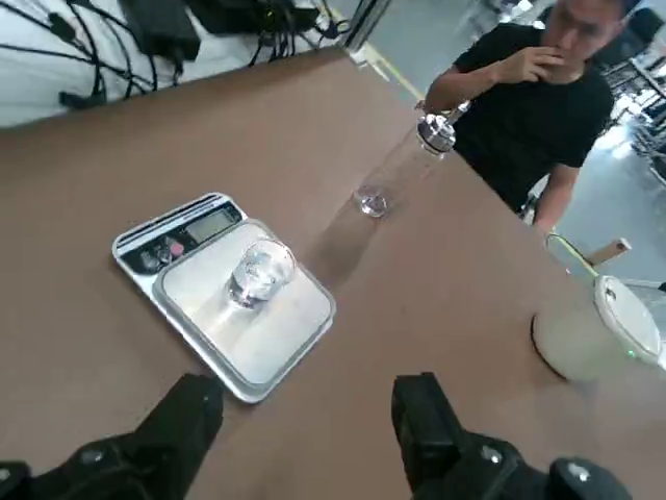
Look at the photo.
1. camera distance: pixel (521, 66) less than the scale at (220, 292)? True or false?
false
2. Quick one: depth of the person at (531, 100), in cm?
Its depth is about 120.1 cm.
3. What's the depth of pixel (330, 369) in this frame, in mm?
The camera is 447 mm from pixel (330, 369).
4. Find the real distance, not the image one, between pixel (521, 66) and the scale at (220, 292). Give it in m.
They're about 1.093 m apart.
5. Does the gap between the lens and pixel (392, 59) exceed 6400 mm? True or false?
false
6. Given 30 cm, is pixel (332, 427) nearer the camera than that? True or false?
false
